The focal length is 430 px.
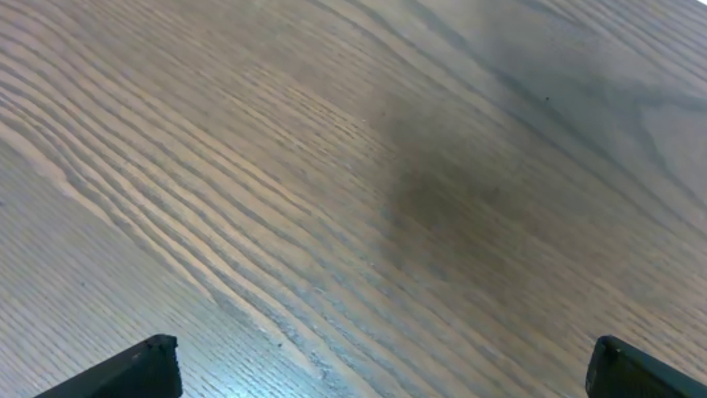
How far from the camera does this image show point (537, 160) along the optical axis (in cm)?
26.6

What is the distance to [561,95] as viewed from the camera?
0.276 metres

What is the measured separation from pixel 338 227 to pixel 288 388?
96mm

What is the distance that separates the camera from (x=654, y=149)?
0.264 m

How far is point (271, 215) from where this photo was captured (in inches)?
10.49

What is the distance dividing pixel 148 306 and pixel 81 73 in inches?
6.49

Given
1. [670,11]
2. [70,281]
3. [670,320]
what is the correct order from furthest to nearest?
[670,11]
[70,281]
[670,320]

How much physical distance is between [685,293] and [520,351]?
0.107m

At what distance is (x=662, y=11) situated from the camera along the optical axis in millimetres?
287

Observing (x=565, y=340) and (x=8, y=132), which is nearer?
(x=565, y=340)

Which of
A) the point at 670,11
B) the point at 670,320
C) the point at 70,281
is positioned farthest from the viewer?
the point at 670,11

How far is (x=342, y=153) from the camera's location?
27.4 centimetres

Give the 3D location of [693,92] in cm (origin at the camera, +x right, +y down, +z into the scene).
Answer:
(22.6, -7.1, 27.2)

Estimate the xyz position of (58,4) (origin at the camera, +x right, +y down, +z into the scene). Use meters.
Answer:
(-0.205, -0.136, 0.311)

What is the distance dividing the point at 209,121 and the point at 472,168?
0.565 ft

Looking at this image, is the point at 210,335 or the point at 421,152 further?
the point at 421,152

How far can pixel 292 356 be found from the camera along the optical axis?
24.5cm

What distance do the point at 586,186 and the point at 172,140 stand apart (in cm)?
26.5

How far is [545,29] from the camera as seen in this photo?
0.946 ft

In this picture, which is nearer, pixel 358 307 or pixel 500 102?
pixel 358 307

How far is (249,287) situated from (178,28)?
0.609 feet

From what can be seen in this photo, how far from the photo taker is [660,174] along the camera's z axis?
26.0 centimetres

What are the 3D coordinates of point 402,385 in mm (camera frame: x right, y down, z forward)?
(28, 106, 238)
